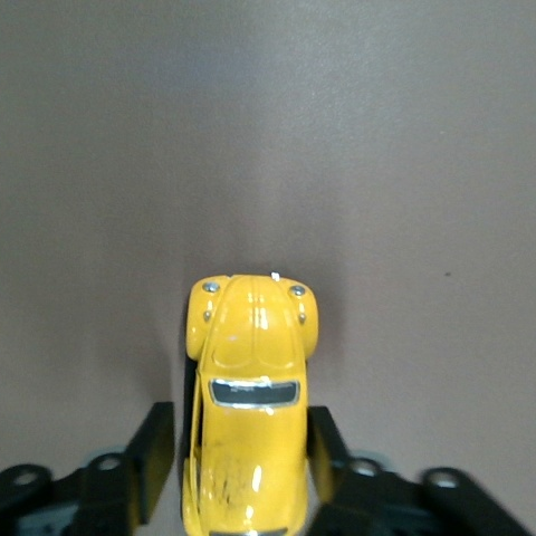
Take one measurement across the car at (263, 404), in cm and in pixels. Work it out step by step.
Real size ≈ 3.7 cm
Edge pixels: (191, 403), (306, 406)
Size in pixels = √((306 − 191)² + (406 − 403)²) = 115 px
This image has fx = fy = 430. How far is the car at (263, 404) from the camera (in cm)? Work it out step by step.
Distance = focal length × real size ÷ size in pixels = 430 × 3.7 ÷ 115 = 13.8 cm
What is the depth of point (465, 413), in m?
0.177
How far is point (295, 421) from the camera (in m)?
0.133
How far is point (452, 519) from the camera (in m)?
0.094
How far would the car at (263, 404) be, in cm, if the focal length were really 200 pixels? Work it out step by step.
Distance = focal length × real size ÷ size in pixels = 200 × 3.7 ÷ 115 = 6.4 cm
